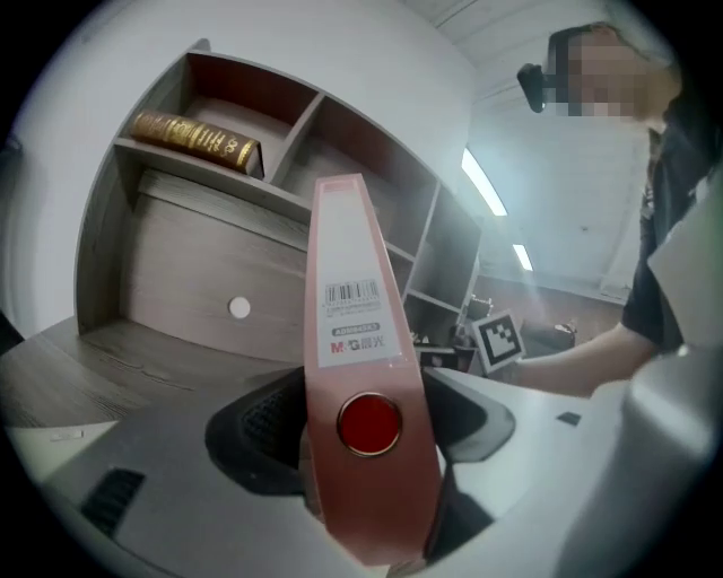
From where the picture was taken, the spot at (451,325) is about 49.0 centimetres away.
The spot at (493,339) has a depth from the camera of 17.6 centimetres.
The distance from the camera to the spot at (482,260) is 434.2 centimetres.
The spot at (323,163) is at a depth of 34.5 centimetres.
